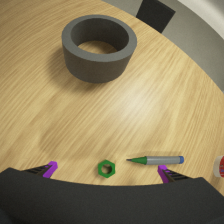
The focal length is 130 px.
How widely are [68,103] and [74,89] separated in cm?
2.1

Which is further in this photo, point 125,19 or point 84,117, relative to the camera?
point 125,19

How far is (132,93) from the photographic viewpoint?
180 millimetres

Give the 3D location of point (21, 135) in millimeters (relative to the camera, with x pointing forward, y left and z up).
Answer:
(134, 115, -29)

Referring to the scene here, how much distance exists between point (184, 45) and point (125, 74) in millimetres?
2068

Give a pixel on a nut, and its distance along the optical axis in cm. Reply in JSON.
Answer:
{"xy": [109, 173], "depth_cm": 13.5}

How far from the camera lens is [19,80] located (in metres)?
0.153

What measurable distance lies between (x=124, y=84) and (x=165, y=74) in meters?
0.083

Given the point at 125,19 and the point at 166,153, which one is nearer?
the point at 166,153

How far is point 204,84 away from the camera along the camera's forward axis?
0.737 feet

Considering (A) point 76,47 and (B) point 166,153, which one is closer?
(A) point 76,47

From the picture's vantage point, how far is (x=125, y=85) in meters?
0.181

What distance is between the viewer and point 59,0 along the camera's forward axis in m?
0.226

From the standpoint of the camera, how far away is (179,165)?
162 millimetres

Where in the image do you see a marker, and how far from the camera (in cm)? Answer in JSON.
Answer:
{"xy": [158, 160], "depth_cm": 14.6}

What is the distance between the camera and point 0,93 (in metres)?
0.141

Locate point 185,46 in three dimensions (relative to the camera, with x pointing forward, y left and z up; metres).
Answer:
(1.604, -1.131, 1.022)

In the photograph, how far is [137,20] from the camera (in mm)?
242

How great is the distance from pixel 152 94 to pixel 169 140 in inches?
2.89
